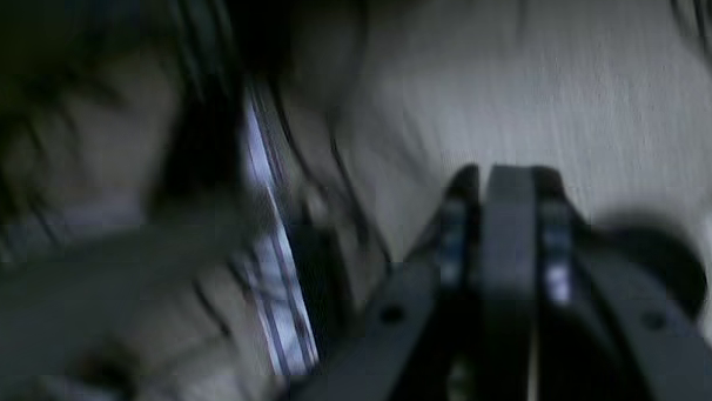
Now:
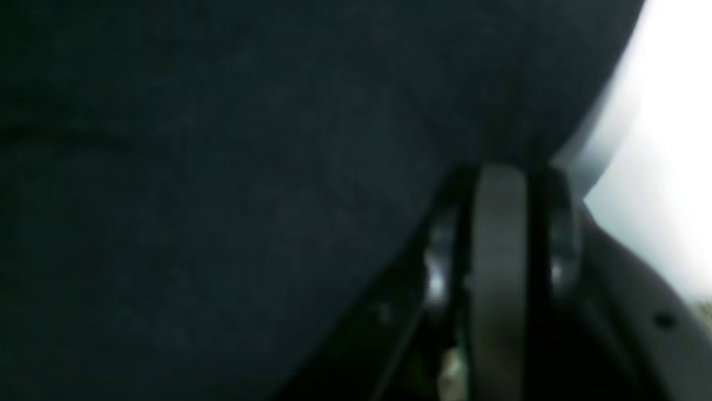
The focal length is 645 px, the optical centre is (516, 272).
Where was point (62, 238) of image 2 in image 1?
out of view
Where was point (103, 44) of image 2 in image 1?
out of view
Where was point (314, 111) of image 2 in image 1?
out of view
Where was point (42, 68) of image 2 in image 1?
out of view
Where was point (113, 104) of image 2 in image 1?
out of view
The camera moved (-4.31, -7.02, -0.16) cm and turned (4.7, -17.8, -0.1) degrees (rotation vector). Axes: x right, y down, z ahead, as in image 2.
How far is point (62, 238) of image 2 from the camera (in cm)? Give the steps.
In image 1: out of view, so can't triangulate
Depth: about 16.8 cm
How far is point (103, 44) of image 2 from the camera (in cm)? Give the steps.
In image 1: out of view, so can't triangulate
Depth: about 16.5 cm
